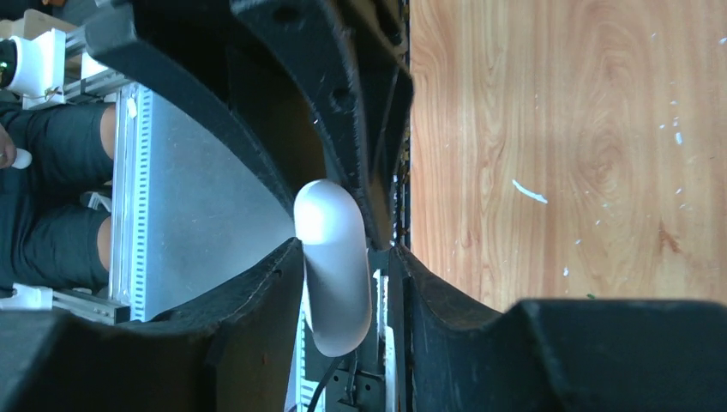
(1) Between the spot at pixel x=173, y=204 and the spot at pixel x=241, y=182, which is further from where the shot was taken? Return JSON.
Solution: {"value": "spot at pixel x=173, y=204"}
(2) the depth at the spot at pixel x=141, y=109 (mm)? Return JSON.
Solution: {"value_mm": 645}
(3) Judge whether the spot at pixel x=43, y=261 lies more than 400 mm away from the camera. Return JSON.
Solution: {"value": true}
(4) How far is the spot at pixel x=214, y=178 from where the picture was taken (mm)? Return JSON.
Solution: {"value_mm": 528}
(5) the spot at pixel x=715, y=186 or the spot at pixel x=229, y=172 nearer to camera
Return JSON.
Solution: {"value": "spot at pixel x=715, y=186"}
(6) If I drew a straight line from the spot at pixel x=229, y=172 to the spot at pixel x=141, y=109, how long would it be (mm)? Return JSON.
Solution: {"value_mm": 273}
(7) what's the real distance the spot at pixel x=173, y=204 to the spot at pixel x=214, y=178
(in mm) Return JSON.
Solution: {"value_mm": 107}
